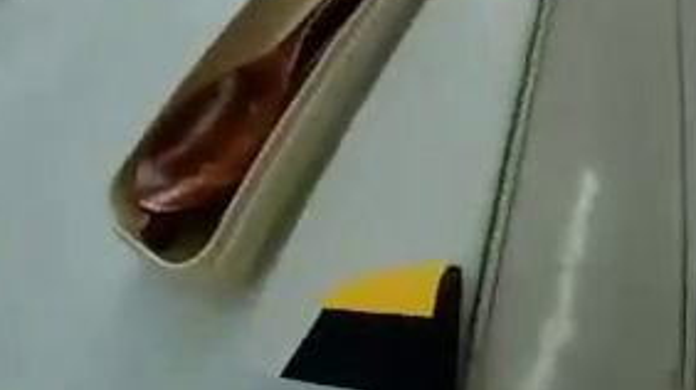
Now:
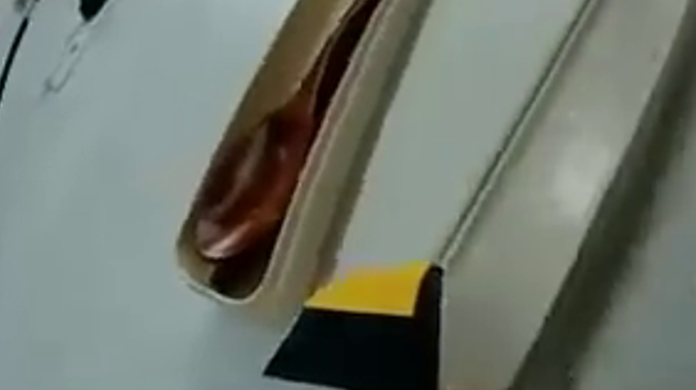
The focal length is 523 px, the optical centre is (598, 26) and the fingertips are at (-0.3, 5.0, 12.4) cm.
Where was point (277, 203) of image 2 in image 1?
[236, 163]
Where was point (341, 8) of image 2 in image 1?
out of view
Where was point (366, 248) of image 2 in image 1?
[327, 230]
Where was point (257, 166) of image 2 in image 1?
[219, 118]
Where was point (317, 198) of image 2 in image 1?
[282, 166]
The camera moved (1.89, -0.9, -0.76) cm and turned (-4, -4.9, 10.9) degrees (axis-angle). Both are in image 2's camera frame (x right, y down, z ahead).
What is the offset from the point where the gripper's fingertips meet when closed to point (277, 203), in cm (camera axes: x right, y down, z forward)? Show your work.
In image 1: (236, 163)
Lens distortion: noticeable, but triangulation still works here
Without the rotation = (236, 163) rotated by (4, 4.9, -10.9) degrees = (331, 176)
Disparity in x = 331 - 277 = 54 px
Pixels from centre = 331 - 598 = -267 px
Depth = (focal length * move right - pixels from centre * move ahead) / disparity = (523 * 1.89 - (-267) * (-0.76)) / 54 = (988.47 - 202.92) / 54 = 785.55 / 54 = 14.5 cm
Right of the camera: about -10.8 cm
Down from the camera: about 6.0 cm
Offset = (right, down, depth) - fingertips = (-10.8, 6.0, 14.5) - (-0.3, 5.0, 12.4) = (-10.5, 1.0, 2.1) cm
If I closed now, would that point be between the fingertips? no
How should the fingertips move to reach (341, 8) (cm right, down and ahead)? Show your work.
In image 1: out of view, so can't triangulate
Depth by eye: about 21.5 cm
Right of the camera: about -11.5 cm
Down from the camera: about -0.8 cm
Offset = (right, down, depth) - fingertips = (-11.5, -0.8, 21.5) - (-0.3, 5.0, 12.4) = (-11.2, -5.8, 9.1) cm
If I closed now, would that point be between the fingertips? no
